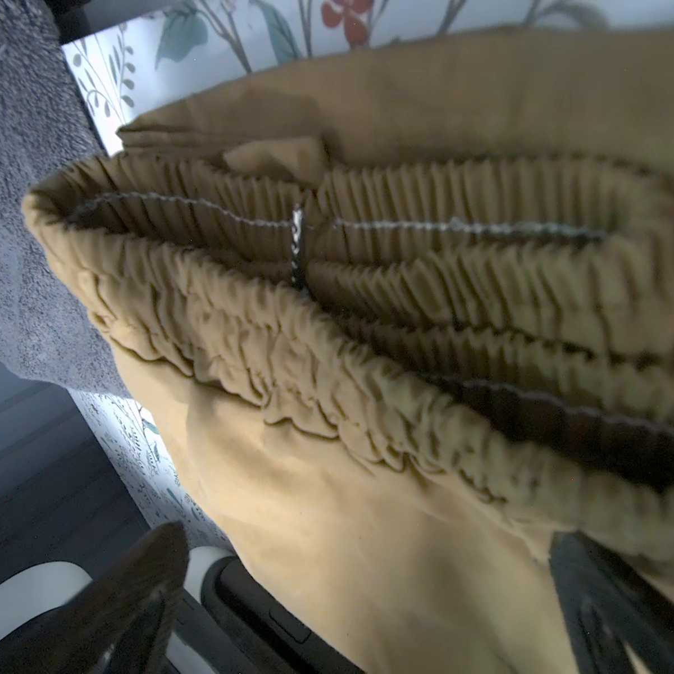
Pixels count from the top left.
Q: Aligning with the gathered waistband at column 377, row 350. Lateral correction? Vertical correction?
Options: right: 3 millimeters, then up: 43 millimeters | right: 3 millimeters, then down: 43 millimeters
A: right: 3 millimeters, then up: 43 millimeters
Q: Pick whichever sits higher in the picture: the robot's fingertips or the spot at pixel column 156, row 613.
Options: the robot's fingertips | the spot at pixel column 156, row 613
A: the robot's fingertips
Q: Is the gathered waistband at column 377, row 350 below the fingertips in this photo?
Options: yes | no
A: no
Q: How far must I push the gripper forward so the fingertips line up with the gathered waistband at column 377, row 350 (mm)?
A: 16 millimeters
